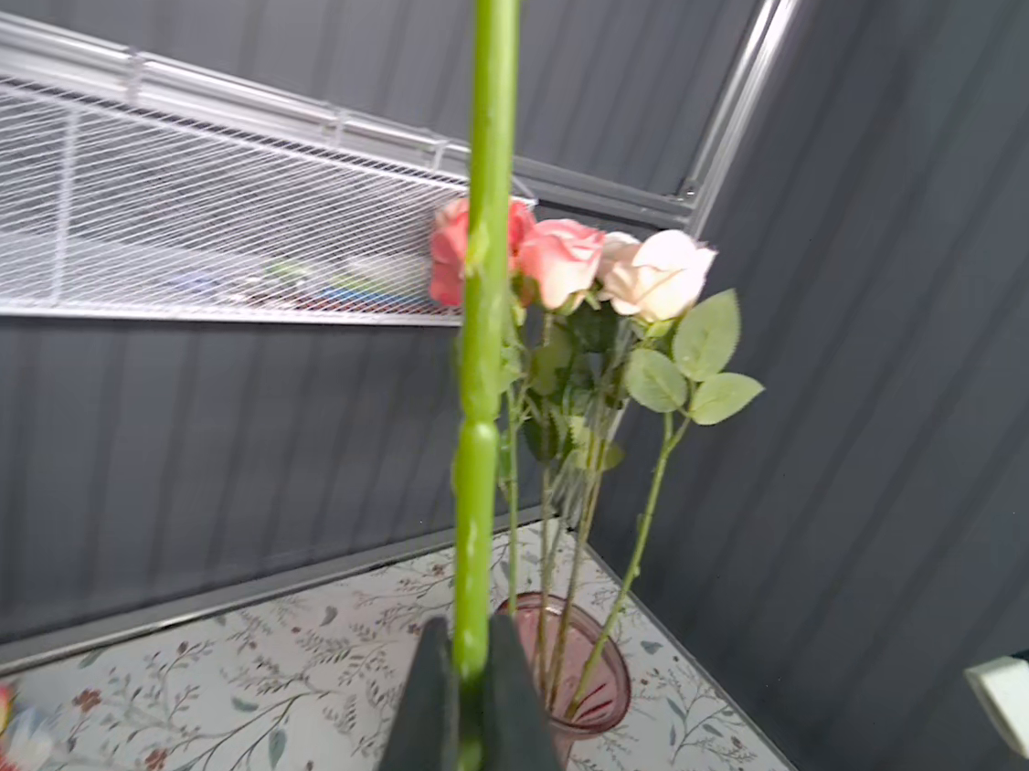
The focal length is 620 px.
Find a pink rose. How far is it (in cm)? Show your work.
Position in the image: (558, 252)
Endpoints: (543, 304), (571, 220)
Apparent span = √((571 - 543)² + (304 - 220)²) = 89 px
Real span ≈ 5.4 cm
Distance from the camera = focal length · real span / apparent span = 620 · 5.4 / 89 = 37.6 cm
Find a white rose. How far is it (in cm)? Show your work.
Position in the image: (650, 275)
Endpoints: (639, 317), (665, 231)
Apparent span = √((665 - 639)² + (317 - 231)²) = 90 px
Real span ≈ 5.7 cm
Distance from the camera = focal length · real span / apparent span = 620 · 5.7 / 90 = 39.3 cm
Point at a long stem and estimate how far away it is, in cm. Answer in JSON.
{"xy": [497, 169], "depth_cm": 7.4}
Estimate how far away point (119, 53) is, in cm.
38.3
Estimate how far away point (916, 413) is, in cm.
63.2
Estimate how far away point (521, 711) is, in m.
0.073
